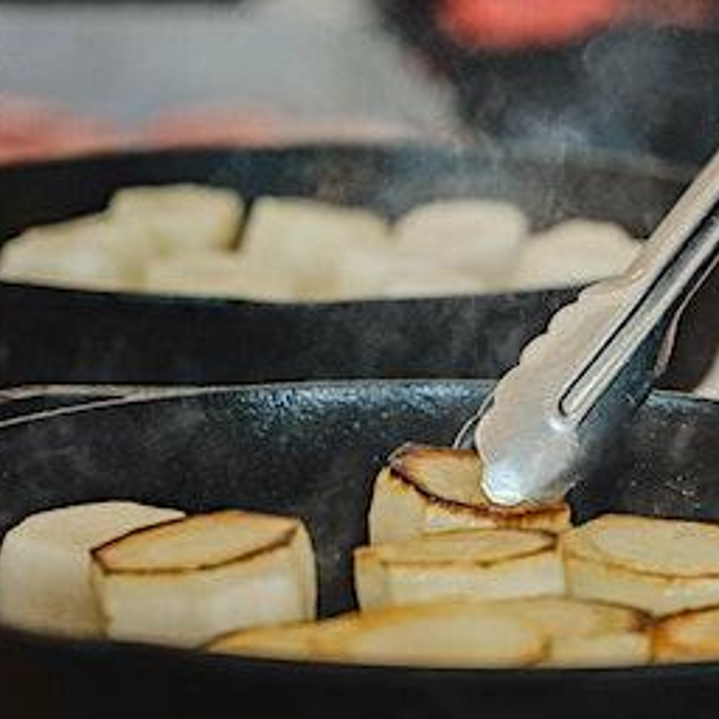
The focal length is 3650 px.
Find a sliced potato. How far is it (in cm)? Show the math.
Position in the image: (433, 638)
Edge pixels: (310, 638), (549, 641)
Size in pixels = √((549 - 310)² + (641 - 638)²) = 239 px
Actual size ≈ 5.5 cm
Distance = focal length · actual size / size in pixels = 3650 · 5.5 / 239 = 84.0 cm
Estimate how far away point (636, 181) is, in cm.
139.2
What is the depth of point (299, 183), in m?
1.440
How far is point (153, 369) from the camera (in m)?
1.109
